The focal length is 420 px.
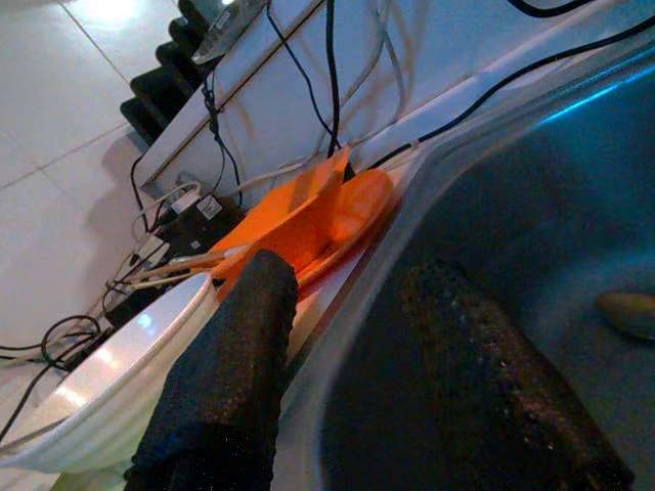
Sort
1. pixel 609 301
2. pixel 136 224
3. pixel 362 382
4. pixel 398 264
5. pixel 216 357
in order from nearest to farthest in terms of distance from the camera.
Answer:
pixel 216 357
pixel 362 382
pixel 398 264
pixel 609 301
pixel 136 224

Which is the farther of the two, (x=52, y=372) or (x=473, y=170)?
(x=52, y=372)

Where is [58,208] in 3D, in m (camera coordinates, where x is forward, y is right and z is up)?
(0.799, -0.536, 0.057)

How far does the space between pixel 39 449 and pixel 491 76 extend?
0.487m

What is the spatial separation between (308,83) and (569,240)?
0.361m

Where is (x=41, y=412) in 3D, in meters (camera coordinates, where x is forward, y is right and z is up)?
(0.305, -0.219, -0.134)

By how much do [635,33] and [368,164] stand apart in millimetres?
308

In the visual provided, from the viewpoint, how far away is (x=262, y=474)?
0.061m

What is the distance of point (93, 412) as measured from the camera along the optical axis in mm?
208

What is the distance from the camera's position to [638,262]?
1.174ft

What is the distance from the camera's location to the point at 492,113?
0.421 m

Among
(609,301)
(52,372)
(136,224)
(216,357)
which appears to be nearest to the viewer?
(216,357)

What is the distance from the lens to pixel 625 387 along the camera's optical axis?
32.0 centimetres

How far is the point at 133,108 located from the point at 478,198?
0.767 m

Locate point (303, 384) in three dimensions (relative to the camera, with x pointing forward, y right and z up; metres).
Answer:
(0.245, -0.015, -0.089)

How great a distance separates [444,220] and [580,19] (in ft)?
0.739

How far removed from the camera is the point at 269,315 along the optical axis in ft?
0.247

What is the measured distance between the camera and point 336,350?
257mm

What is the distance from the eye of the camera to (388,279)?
301 mm

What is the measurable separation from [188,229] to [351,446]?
0.591 metres

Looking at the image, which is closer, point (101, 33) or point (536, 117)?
point (536, 117)

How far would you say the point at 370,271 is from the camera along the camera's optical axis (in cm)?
31.7

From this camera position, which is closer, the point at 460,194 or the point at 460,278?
the point at 460,278
